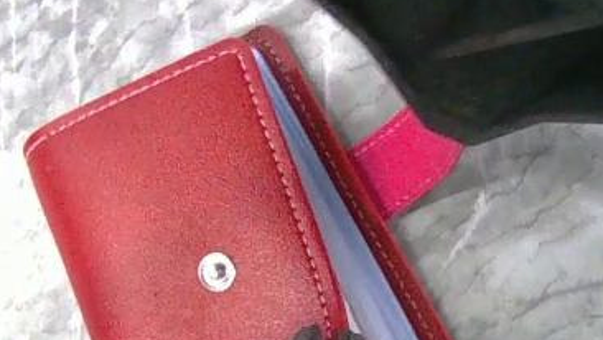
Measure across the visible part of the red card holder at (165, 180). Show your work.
Physical size: about 6.0 cm
Edges: (76, 295), (309, 207)
Size in the image = sqrt((309 - 76)^2 + (295 - 207)^2) = 249 px
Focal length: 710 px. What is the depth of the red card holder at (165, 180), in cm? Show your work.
Depth = focal length * physical size / size in the image = 710 * 6.0 / 249 = 17.1 cm
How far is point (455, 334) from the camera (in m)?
0.185
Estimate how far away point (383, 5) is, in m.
0.102
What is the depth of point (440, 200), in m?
0.186
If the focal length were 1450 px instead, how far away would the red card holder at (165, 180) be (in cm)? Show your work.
Depth = focal length * physical size / size in the image = 1450 * 6.0 / 249 = 34.9 cm
